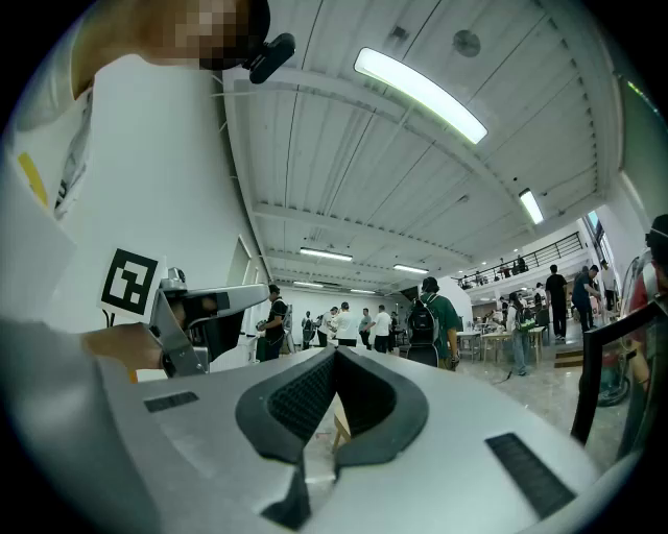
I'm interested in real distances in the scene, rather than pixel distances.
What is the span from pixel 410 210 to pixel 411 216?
0.180 meters

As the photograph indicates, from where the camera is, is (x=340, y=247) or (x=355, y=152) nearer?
(x=355, y=152)

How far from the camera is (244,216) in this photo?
250.9 cm

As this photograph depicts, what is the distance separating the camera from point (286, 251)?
4139mm

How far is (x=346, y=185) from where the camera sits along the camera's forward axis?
200.0 cm

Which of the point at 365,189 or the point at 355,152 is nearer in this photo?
the point at 355,152

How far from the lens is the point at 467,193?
1.812 m

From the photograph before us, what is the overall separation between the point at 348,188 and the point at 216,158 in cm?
164.1

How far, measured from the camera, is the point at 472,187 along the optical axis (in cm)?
168.2

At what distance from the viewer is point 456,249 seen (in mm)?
3444

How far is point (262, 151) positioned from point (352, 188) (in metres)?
1.242

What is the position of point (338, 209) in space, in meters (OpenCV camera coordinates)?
(0.017, -0.980, 2.474)

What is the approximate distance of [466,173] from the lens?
1.513 m

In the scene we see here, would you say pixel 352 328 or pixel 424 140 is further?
pixel 352 328

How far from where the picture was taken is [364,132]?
1290 millimetres

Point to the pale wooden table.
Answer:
[339,423]

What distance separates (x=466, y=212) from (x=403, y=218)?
3.692 ft

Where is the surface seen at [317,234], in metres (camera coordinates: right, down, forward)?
(-0.413, -0.734, 3.235)
